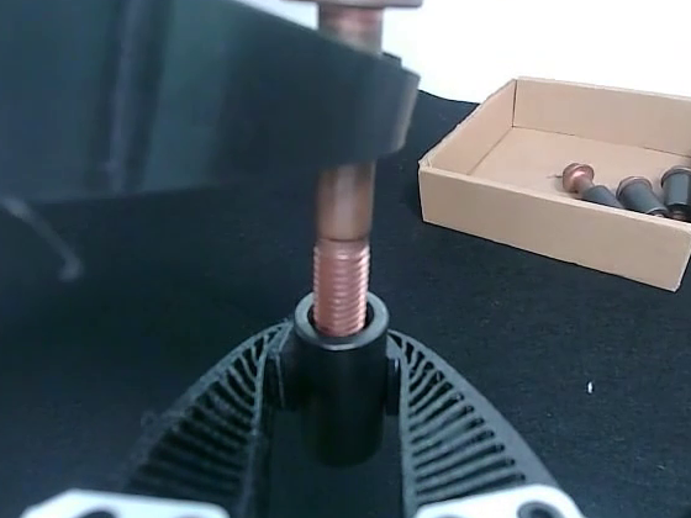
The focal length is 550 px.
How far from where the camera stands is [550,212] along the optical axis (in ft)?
0.960

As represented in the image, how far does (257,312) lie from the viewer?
12.37 inches

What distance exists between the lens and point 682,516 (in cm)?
19.6

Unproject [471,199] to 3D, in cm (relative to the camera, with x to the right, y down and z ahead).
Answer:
(7.3, -3.5, 31.8)

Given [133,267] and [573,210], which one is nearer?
[573,210]

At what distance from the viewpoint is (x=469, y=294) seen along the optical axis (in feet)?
0.989

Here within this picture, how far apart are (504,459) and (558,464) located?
0.152 metres

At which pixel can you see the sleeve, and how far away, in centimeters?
(339, 387), 11.1 centimeters

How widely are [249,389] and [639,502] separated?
173mm

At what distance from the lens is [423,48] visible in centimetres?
47.9

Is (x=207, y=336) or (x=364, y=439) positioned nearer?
(x=364, y=439)

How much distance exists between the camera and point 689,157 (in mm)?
369

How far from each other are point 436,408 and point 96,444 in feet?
0.697

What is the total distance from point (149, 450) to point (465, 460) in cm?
5.0

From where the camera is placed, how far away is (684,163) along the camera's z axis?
1.188ft

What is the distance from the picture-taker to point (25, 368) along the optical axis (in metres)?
0.305

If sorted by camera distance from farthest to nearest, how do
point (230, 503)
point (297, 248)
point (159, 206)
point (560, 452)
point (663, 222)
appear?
point (159, 206) → point (297, 248) → point (663, 222) → point (560, 452) → point (230, 503)

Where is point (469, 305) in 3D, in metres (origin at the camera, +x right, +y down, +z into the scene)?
(0.066, 0.025, 0.295)
